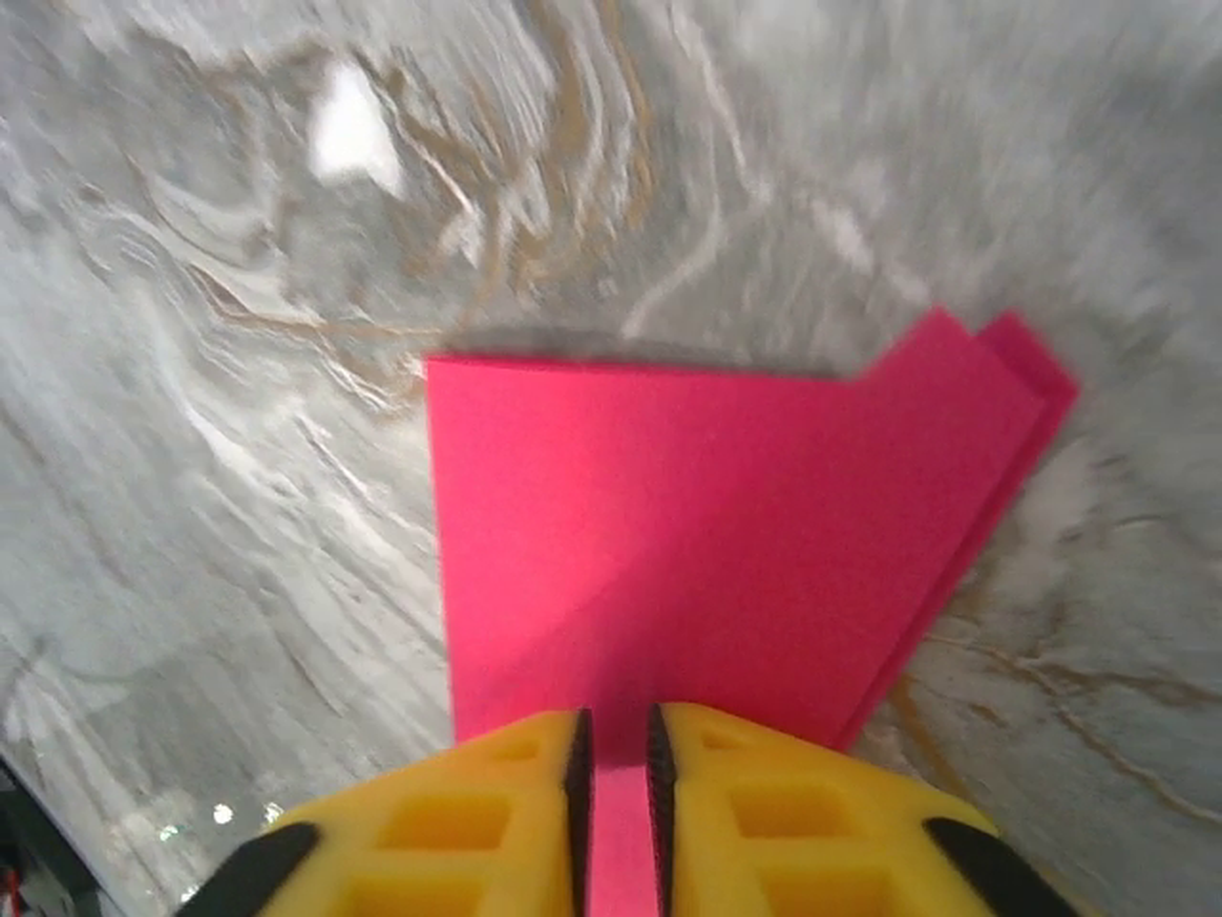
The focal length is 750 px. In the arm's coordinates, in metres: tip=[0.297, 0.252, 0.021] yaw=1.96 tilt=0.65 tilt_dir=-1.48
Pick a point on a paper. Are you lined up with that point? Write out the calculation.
Paper: pixel (739, 543)
Going straight down, the gripper lands at: (656, 710)
Gap right in the image: about 0.011 m
Gap up in the image: about 0.027 m
Image right, in the arm's axes = (cos(yaw), sin(yaw)) = (cos(1.96), sin(1.96)) = (-0.379, 0.925)
Image up, in the arm's axes = (-sin(yaw), cos(yaw)) = (-0.925, -0.379)
Move = gap right * image right + gap up * image up = 0.011 * (-0.379, 0.925) + 0.027 * (-0.925, -0.379) = (-0.029, 0.000) m
New position = tip + move = (0.297, 0.252) + (-0.029, 0.000) = (0.268, 0.252) m
Distance to move = sqrt((-0.029)^2 + 0.000^2) = 0.029 m
Lined up (within 0.02 m)? 0.029 >= 0.02, so no
